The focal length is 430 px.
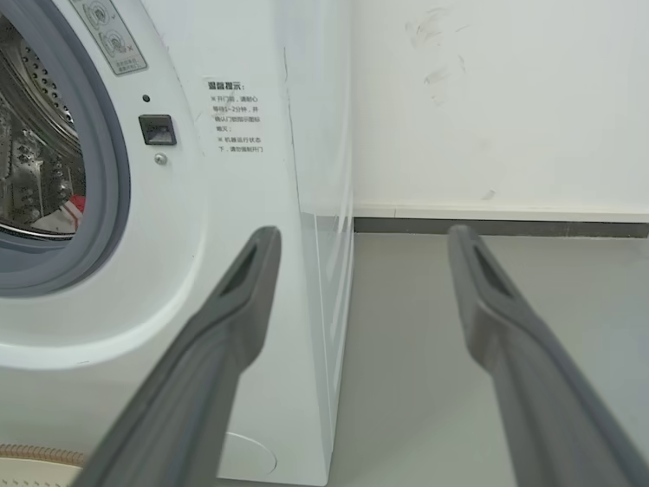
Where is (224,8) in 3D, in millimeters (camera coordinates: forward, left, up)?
(238, 57, 134)

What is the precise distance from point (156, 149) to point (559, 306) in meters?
0.77

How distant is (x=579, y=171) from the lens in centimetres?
86.4

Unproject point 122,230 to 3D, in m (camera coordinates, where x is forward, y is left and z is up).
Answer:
(0.372, 0.169, 0.012)

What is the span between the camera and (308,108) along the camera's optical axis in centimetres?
33.1

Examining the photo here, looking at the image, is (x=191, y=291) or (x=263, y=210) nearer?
(x=263, y=210)

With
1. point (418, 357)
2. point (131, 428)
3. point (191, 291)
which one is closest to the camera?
point (131, 428)

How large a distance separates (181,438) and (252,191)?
25.1cm

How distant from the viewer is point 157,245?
14.79 inches

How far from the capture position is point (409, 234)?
3.384 feet

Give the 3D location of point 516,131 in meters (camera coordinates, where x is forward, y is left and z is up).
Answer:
(0.839, -0.396, 0.232)

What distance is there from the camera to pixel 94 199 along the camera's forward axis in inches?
13.82

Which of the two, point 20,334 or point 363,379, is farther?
point 363,379

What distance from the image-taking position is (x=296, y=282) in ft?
1.16

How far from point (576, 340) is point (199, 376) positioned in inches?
31.88

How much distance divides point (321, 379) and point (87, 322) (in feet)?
0.79

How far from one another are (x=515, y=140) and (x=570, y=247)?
0.29 meters

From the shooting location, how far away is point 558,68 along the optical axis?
754mm

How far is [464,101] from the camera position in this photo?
0.82m

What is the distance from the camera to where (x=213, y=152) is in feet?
0.96

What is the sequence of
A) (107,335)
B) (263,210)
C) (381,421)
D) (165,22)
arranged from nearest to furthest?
(165,22) → (263,210) → (107,335) → (381,421)

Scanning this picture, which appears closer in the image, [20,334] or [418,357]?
[20,334]

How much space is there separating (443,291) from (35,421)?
0.68m
